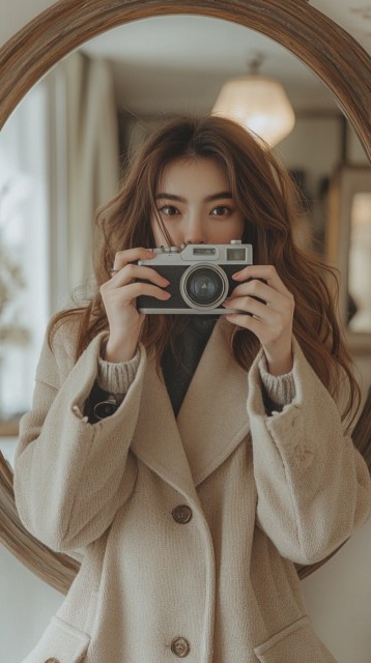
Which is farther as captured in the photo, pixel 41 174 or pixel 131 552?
pixel 41 174

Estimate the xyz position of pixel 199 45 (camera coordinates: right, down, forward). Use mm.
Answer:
(22, -456, 1349)

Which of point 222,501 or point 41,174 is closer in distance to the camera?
point 222,501

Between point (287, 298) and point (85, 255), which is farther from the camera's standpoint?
point (85, 255)

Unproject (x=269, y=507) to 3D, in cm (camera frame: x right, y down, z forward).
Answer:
(11, 23, 110)

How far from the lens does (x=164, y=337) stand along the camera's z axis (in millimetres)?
1222

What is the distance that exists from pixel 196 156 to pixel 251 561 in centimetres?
58

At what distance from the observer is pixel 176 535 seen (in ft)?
3.70

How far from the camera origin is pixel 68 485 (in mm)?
1069

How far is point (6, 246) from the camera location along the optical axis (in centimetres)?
139

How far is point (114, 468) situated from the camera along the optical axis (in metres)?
1.10

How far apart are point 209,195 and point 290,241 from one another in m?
0.16

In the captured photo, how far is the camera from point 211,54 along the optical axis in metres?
1.35

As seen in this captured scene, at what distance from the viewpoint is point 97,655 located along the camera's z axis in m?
1.12

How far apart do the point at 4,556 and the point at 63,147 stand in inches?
27.5

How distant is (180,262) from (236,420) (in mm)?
237

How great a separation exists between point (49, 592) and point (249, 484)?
1.62ft

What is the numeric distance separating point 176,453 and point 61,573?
0.41 m

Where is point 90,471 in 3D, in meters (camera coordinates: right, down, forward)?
(-0.12, 0.18, 1.08)

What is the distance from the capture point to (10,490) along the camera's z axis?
1.40 m

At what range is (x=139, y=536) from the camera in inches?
44.6
